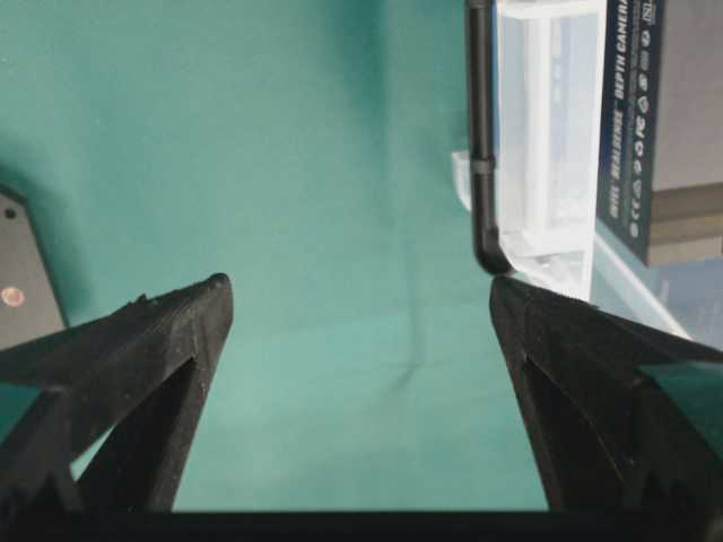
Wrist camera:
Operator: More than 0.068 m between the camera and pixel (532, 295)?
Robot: yes
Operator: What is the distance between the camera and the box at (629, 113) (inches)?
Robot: 10.7 in
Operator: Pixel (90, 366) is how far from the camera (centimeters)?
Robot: 10.5 cm
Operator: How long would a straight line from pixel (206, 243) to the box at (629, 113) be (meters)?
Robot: 0.218 m
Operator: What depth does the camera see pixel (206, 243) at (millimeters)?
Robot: 382 mm
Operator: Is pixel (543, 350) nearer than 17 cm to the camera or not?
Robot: yes
